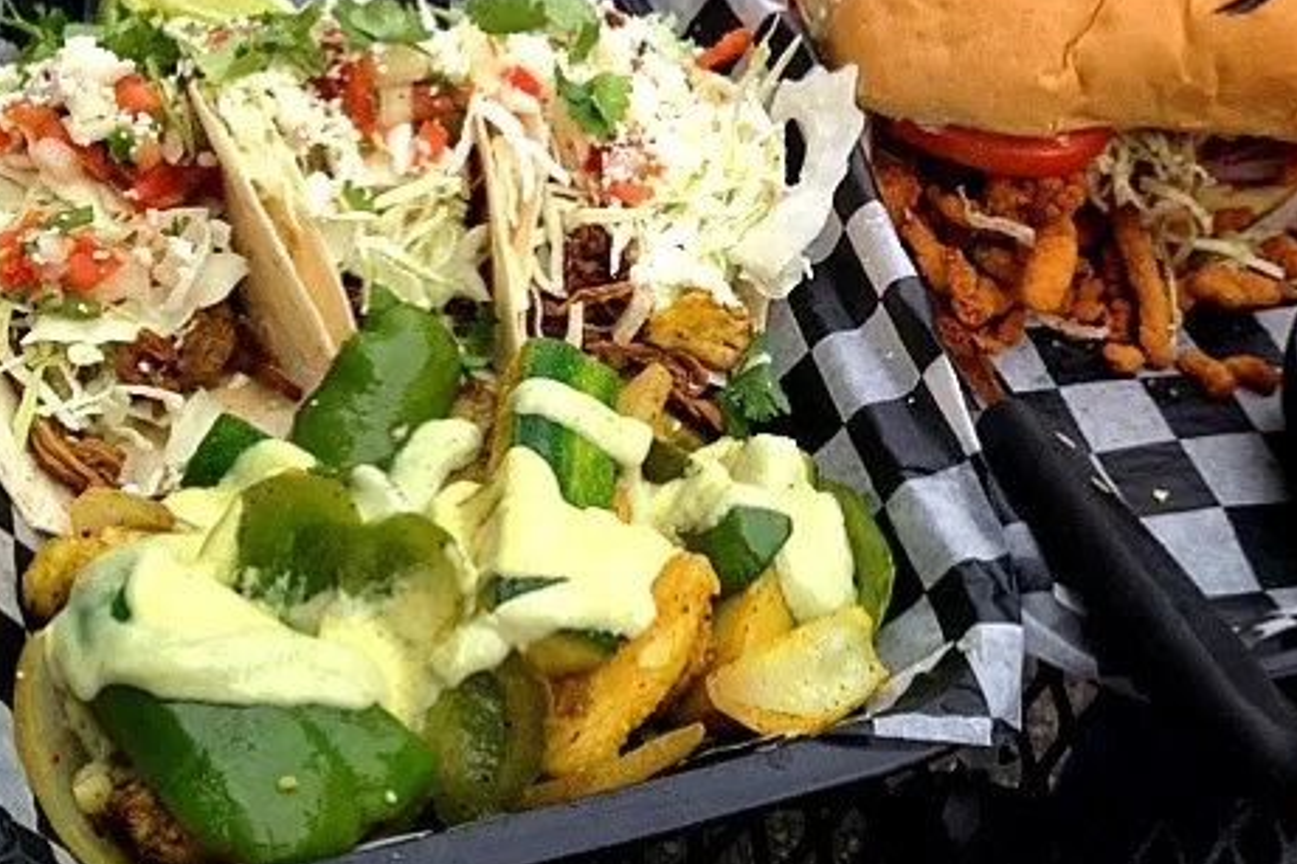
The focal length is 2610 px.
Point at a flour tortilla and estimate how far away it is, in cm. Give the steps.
Position in the image: (279, 265)
Edge pixels: (195, 88), (327, 370)
Span in pixels = sqrt((327 - 195)^2 + (370 - 88)^2) = 311 px
True span: about 8.0 cm
Distance = focal length * true span / span in pixels = 2610 * 8.0 / 311 = 67.1 cm
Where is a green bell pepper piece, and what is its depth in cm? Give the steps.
Position in the image: (268, 772)
Edge pixels: (99, 724), (420, 795)
Span in pixels = sqrt((420 - 99)^2 + (795 - 724)^2) = 329 px
True span: about 6.9 cm
Distance = focal length * true span / span in pixels = 2610 * 6.9 / 329 = 54.7 cm
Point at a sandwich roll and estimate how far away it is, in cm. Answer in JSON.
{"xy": [1143, 1], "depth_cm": 77.4}
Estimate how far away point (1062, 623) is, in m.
0.629
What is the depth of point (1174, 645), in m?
0.598
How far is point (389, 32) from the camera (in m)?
0.709
